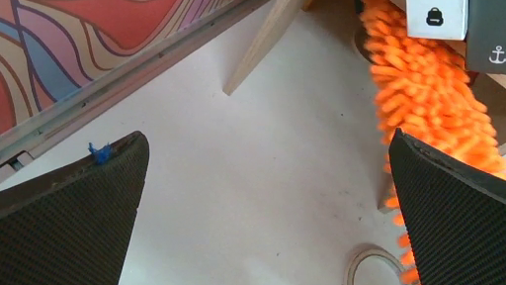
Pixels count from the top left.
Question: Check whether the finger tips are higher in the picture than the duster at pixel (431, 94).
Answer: no

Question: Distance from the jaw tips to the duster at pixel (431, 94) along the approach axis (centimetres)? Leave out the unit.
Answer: 11.0

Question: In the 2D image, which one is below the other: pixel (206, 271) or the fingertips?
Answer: pixel (206, 271)

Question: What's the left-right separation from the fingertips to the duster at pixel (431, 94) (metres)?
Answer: right: 0.126

